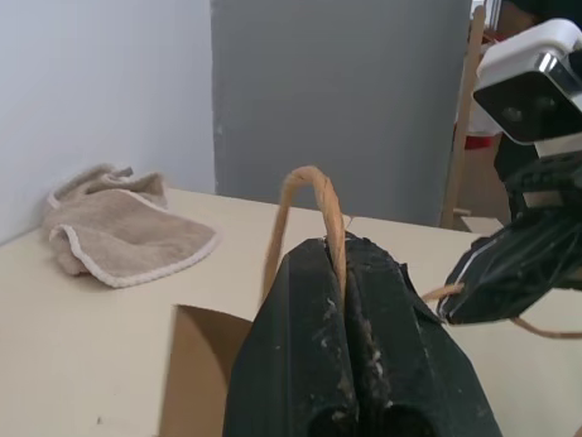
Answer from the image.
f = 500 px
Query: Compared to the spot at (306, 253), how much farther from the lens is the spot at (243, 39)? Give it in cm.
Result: Estimated 84.6 cm.
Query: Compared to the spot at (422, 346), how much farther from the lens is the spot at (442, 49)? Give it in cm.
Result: Estimated 83.1 cm.
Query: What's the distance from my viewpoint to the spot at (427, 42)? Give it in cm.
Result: The camera is 88.9 cm from the spot at (427, 42).
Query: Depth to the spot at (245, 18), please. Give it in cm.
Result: That's 91.4 cm.
